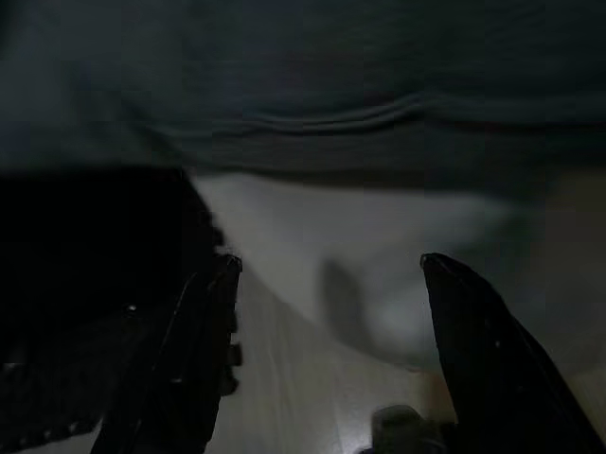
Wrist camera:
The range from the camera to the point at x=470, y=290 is 8.7 centimeters.
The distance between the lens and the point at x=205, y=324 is 7.6 centimeters.
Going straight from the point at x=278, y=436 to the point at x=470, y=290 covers 55.7 centimeters.
